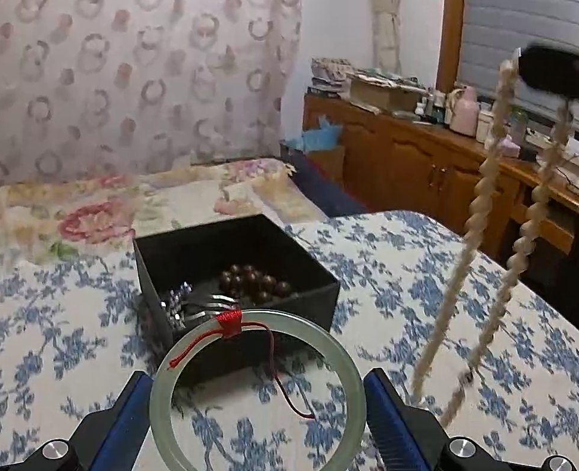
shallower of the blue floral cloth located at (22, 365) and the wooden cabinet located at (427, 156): the blue floral cloth
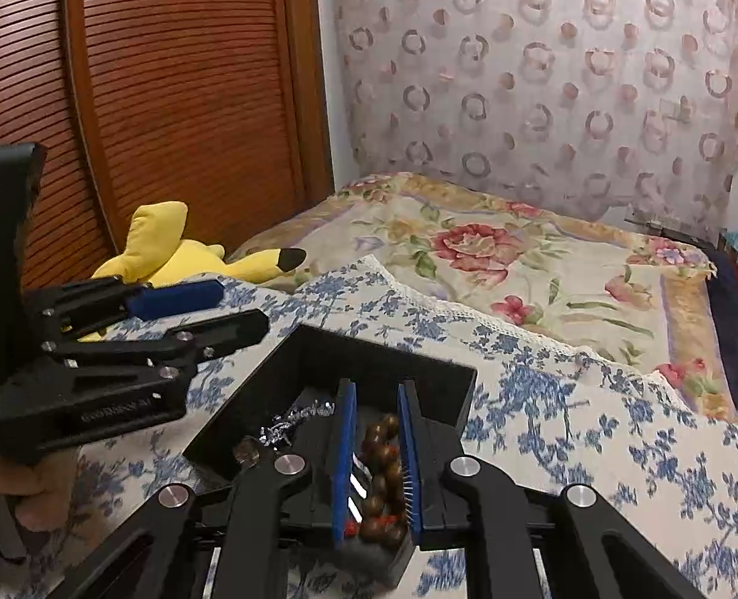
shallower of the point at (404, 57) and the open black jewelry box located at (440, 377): the open black jewelry box located at (440, 377)
